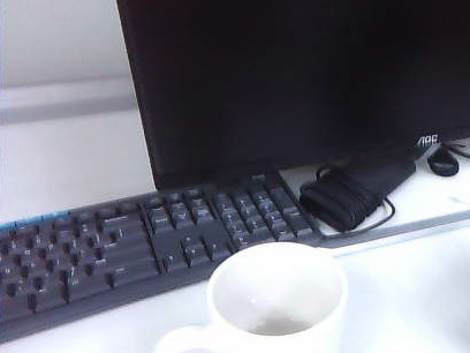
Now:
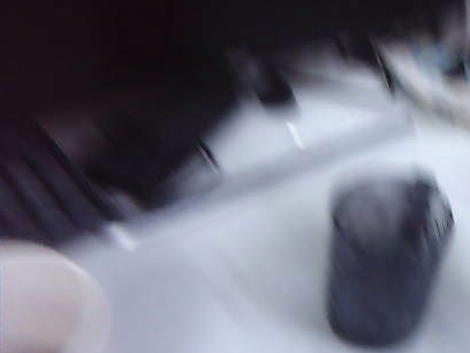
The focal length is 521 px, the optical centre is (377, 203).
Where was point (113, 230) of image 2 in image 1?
[325, 251]
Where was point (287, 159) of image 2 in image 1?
[452, 218]
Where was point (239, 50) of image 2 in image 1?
[433, 129]
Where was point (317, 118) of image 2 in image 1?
out of view
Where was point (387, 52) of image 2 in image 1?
out of view
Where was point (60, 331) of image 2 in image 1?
[314, 303]
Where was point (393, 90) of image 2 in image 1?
out of view
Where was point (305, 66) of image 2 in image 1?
[469, 146]
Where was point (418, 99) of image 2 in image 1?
out of view
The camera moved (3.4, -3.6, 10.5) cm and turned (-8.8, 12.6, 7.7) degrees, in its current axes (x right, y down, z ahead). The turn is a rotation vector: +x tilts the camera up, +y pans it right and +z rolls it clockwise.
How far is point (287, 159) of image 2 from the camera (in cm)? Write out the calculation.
Match in image 1: (452, 218)
Lens distortion: small
Corrected for the turn = (452, 218) rotated by (8.8, -12.6, -7.7) degrees = (333, 135)
Parallax in x = 333 - 287 = 46 px
Pixels from centre = 333 - 377 = -44 px
Depth = (focal length * move right - pixels from centre * move ahead) / parallax = (521 * 3.4 - (-44) * 10.5) / 46 = (1771.4 - (-462)) / 46 = 2233.4 / 46 = 48.6 cm
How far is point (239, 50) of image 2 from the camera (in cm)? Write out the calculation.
Match in image 1: (433, 129)
Lens distortion: small
Corrected for the turn = (433, 129) rotated by (8.8, -12.6, -7.7) degrees = (302, 45)
Parallax in x = 302 - 239 = 63 px
Pixels from centre = 302 - 377 = -75 px
Depth = (focal length * move right - pixels from centre * move ahead) / parallax = (521 * 3.4 - (-75) * 10.5) / 63 = (1771.4 - (-787.5)) / 63 = 2558.9 / 63 = 40.6 cm
